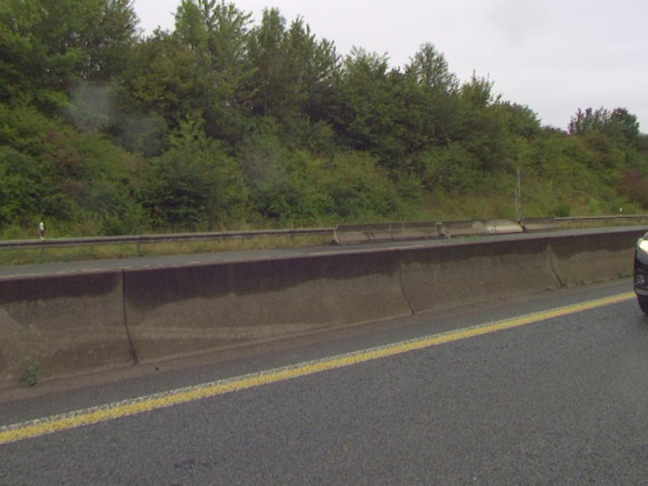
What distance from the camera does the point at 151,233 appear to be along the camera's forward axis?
27210mm

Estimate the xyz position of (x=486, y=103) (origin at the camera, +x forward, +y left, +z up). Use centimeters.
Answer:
(6133, -1344, 1122)

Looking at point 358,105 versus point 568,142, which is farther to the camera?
point 568,142

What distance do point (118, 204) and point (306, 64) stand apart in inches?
865

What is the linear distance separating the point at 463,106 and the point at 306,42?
1288 cm

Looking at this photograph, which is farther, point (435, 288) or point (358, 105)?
point (358, 105)

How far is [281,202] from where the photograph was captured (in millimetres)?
38215

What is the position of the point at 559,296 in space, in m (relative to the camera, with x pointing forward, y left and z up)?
(10.79, -3.32, -0.71)

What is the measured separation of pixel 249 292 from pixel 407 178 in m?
42.1

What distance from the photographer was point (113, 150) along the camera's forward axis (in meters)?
31.7

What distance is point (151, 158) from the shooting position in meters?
34.2

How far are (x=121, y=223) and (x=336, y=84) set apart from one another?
23191mm

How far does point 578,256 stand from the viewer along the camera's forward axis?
12.8 metres

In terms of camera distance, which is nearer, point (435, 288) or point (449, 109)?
point (435, 288)

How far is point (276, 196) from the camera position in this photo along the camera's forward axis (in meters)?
38.6

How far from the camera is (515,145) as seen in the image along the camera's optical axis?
223ft

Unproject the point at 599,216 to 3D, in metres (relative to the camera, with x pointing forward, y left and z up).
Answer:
(55.59, -20.04, 1.98)

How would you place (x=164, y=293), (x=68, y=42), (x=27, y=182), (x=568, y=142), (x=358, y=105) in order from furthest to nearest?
(x=568, y=142) > (x=358, y=105) > (x=68, y=42) > (x=27, y=182) > (x=164, y=293)

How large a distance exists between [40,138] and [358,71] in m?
28.2

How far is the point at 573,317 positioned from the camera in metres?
9.06

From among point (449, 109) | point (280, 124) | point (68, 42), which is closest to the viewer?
point (68, 42)

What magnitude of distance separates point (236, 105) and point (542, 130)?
40.4 meters

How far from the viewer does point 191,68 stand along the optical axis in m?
37.3
